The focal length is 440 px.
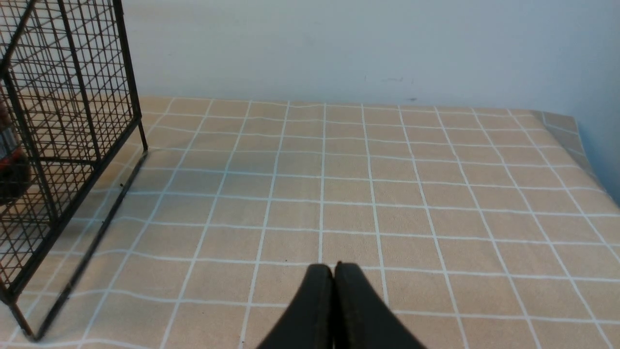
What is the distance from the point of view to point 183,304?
0.302 metres

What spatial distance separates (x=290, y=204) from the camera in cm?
39.8

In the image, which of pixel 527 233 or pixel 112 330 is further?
pixel 527 233

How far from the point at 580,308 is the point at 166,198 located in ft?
1.123

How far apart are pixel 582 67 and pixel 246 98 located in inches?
17.24

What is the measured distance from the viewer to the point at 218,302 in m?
0.304

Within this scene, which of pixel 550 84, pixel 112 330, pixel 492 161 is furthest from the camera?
pixel 550 84

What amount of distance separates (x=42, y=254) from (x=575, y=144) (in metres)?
0.538

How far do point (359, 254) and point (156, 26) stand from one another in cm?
39.2

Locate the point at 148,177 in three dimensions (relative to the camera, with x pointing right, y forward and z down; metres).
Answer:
(-0.167, 0.432, -0.005)

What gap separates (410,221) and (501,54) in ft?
0.993

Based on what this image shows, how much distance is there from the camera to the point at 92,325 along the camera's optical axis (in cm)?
28.7

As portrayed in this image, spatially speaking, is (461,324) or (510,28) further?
(510,28)

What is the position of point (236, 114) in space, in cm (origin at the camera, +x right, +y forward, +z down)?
(-10.3, 54.9, -8.5)

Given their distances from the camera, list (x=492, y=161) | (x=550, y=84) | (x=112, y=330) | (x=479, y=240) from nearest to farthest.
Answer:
(x=112, y=330), (x=479, y=240), (x=492, y=161), (x=550, y=84)

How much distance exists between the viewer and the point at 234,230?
0.369 m

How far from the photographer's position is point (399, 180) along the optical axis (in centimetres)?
43.0

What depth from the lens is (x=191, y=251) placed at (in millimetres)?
347

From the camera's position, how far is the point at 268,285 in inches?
12.50

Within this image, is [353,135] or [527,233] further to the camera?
[353,135]

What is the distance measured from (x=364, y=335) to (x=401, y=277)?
0.260 metres

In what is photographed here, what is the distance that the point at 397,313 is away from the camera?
29.9cm

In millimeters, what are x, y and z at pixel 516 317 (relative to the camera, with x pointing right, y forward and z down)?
(132, 297, 91)
